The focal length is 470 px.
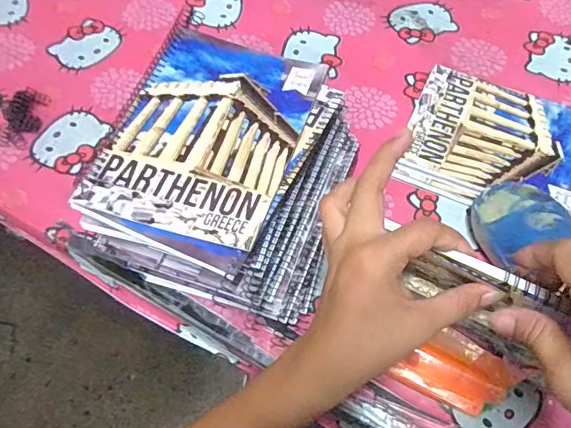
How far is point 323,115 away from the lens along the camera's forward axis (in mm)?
415

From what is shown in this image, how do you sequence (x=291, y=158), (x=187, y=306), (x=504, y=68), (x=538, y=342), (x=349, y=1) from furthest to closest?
(x=349, y=1), (x=504, y=68), (x=187, y=306), (x=291, y=158), (x=538, y=342)

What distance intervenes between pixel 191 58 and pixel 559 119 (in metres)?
0.39

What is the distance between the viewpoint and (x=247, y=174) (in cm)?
38.1

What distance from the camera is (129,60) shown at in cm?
60.9

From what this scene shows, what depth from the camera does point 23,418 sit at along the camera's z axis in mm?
1274

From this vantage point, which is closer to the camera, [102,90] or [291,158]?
[291,158]

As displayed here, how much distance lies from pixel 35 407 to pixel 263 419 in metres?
1.24

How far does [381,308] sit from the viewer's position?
10.04 inches

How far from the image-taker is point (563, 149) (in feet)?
1.54

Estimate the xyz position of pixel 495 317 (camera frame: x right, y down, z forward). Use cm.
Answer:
(12.1, 5.9, 25.3)

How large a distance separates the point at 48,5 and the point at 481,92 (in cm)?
56.1

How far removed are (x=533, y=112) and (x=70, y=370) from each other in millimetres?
1305

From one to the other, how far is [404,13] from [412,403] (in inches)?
19.14

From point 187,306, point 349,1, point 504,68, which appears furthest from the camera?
point 349,1

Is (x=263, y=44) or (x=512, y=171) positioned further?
(x=263, y=44)

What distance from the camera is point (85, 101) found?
574 millimetres

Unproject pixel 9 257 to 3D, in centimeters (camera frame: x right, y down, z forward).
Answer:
(-81.5, 13.4, 150.4)

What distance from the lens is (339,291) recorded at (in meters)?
0.27

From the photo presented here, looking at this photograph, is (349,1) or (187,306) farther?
(349,1)

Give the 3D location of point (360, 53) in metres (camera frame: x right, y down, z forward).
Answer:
(0.096, -0.200, 0.583)

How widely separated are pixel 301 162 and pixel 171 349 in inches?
42.97

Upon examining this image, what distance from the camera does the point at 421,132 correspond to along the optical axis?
497 millimetres
